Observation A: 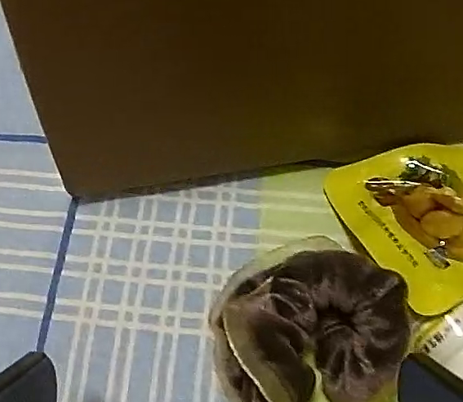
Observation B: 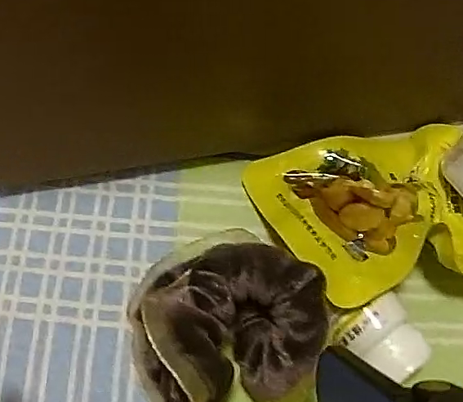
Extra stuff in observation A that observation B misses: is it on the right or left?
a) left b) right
a) left
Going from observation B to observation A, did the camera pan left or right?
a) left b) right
a) left
